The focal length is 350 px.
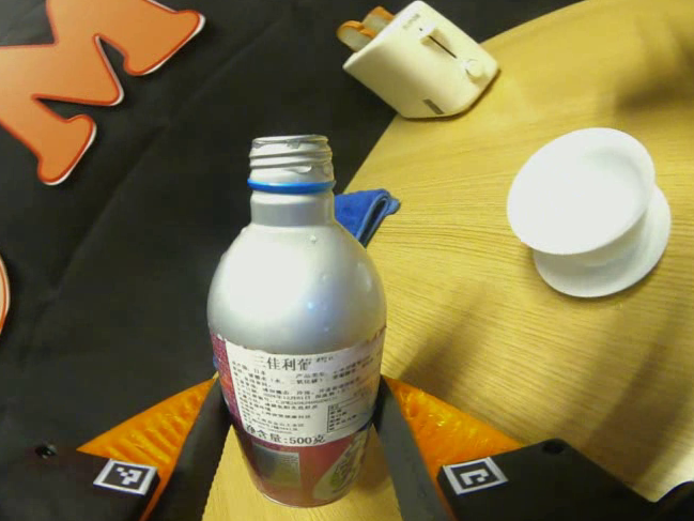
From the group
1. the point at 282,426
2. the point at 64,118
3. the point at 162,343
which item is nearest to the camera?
the point at 282,426

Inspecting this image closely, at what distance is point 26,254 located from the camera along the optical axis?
31.1 cm

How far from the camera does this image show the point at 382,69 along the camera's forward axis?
362 millimetres

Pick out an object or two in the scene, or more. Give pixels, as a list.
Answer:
- open teacup (582, 196)
- wooden table (576, 383)

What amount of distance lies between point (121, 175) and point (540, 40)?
611 millimetres

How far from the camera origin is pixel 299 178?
0.299 feet

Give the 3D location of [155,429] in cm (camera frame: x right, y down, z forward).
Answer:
(-6.0, 6.5, 8.7)

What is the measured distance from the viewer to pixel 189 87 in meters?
0.344

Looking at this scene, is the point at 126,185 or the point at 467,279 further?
the point at 126,185

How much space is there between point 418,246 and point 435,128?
0.236 metres

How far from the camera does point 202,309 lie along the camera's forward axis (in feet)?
1.467

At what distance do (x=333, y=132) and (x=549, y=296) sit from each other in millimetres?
419

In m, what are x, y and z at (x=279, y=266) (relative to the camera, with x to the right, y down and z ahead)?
(-0.018, 0.002, 0.091)

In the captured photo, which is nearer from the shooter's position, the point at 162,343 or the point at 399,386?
the point at 399,386

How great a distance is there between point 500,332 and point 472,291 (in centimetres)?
4.2

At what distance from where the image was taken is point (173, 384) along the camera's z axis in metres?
0.472

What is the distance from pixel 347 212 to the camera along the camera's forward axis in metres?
0.403

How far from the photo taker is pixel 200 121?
1.203 ft
